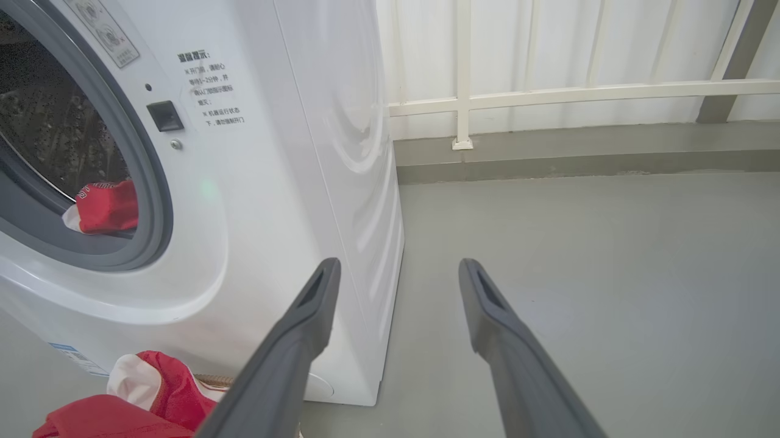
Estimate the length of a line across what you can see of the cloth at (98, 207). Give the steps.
Real size ≈ 6.7 cm
Edges: (97, 182), (101, 233)
Apparent size = sqrt((101 - 97)^2 + (233 - 182)^2) = 51 px
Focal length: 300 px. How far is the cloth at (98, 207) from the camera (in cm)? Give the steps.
Depth = focal length * real size / apparent size = 300 * 6.7 / 51 = 39.4 cm
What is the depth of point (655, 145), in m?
0.87
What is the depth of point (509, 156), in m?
0.94
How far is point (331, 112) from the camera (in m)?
0.29
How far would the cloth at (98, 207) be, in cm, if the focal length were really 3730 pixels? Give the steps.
Depth = focal length * real size / apparent size = 3730 * 6.7 / 51 = 490.0 cm
